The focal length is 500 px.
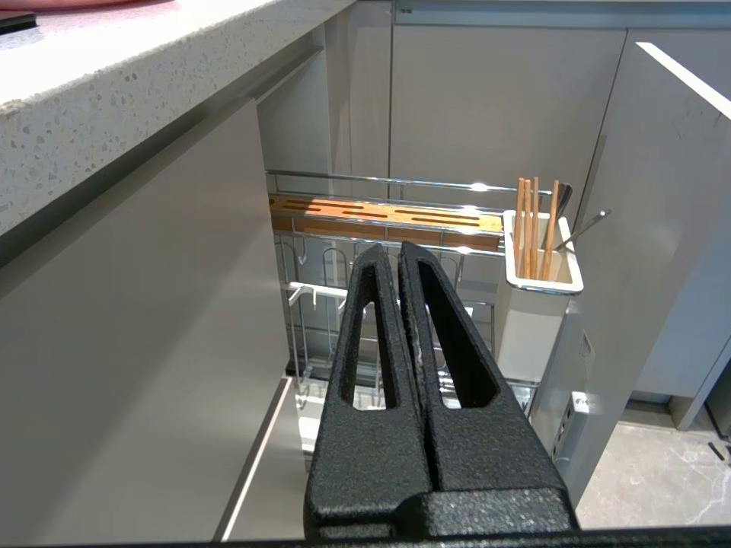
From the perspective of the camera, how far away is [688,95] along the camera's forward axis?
456 millimetres

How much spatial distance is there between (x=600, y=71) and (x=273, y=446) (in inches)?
26.02

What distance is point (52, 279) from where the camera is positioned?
0.752 ft

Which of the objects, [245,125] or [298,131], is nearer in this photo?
[245,125]

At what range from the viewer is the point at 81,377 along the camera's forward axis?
253 millimetres

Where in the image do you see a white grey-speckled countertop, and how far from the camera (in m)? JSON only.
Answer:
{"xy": [17, 121], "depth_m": 0.176}

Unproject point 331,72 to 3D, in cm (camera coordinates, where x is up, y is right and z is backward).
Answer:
(28.2, -5.0, -69.2)

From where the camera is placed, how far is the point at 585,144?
75.0 cm

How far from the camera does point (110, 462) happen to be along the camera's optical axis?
283 mm

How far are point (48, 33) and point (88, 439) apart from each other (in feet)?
0.76

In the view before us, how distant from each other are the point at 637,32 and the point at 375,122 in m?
0.38

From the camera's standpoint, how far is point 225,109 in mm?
394

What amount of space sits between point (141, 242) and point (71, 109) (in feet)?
0.35

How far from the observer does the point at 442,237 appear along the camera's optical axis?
0.66 metres

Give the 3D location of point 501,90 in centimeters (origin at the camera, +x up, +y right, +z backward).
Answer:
(26.9, 19.6, -73.0)

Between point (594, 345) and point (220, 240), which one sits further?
point (594, 345)

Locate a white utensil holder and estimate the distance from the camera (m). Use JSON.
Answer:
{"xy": [535, 320], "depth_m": 0.577}

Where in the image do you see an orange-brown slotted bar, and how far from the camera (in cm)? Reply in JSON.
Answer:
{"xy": [382, 218], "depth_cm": 66.9}

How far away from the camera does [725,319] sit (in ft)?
2.87

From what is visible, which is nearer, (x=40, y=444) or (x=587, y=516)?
(x=40, y=444)
